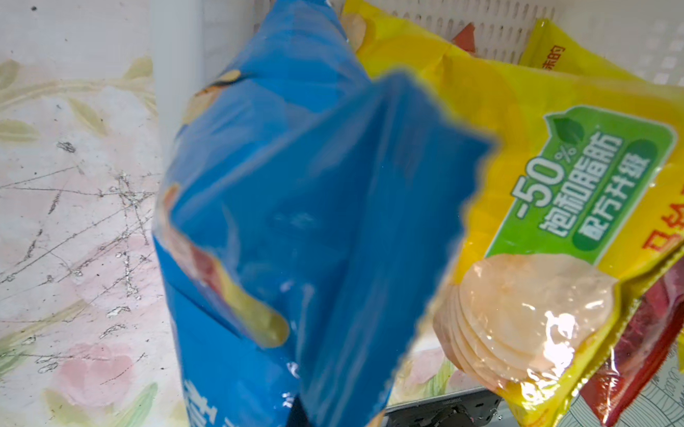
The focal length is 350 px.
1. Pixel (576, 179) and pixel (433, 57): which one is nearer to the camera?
pixel (576, 179)
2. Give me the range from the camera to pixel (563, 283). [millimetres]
137 mm
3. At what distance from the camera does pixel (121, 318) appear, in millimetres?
273 mm
